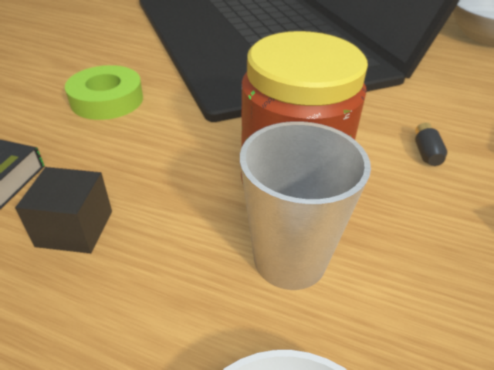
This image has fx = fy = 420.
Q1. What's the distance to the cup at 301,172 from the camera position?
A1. 25.4 centimetres.

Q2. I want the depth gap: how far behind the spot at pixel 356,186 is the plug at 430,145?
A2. 13.4 centimetres.

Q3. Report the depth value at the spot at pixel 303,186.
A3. 26.0 centimetres.

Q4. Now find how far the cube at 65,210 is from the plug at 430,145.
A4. 26.7 centimetres.

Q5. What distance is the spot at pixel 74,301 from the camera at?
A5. 24.4 centimetres.

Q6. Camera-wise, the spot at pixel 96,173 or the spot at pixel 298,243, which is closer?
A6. The spot at pixel 298,243.

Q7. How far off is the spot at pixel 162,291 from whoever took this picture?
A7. 25.0 centimetres.

